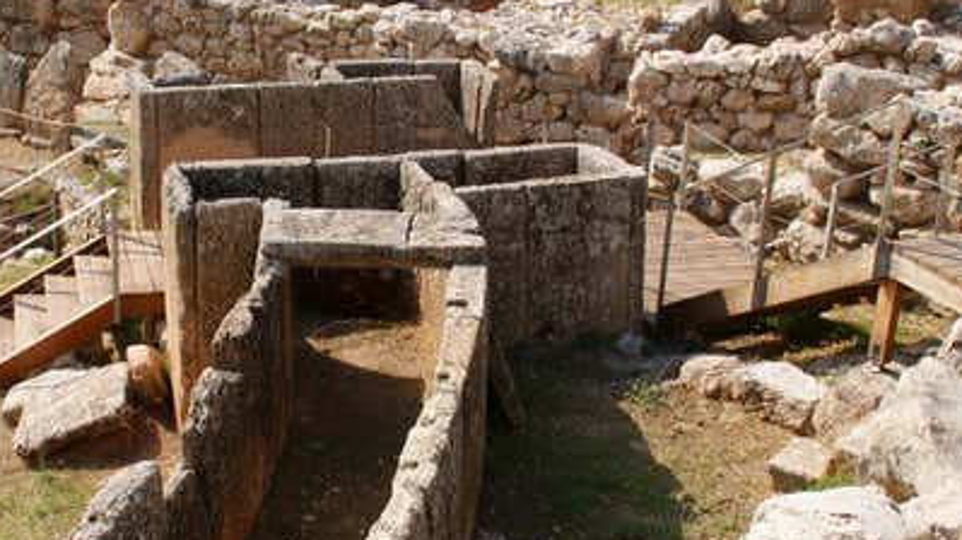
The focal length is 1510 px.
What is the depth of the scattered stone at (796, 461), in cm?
773.0
